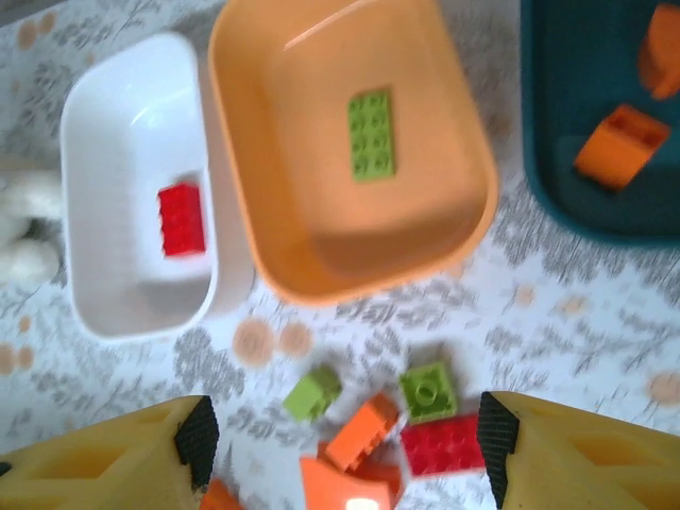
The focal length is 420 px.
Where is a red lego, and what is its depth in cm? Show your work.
Location: (181, 220)
Endpoints: (177, 183), (185, 256)
Span in the image = sqrt((185 - 177)^2 + (256 - 183)^2) = 73 px
Physical span ≈ 6.5 cm
Distance from the camera = focal length * physical span / span in the image = 420 * 6.5 / 73 = 37.4 cm
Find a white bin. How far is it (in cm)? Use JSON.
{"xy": [117, 159], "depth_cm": 40.6}
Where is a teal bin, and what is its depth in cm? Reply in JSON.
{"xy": [563, 64], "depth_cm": 27.0}
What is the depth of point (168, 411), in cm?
8.1
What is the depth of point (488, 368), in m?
0.279
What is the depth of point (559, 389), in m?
0.261
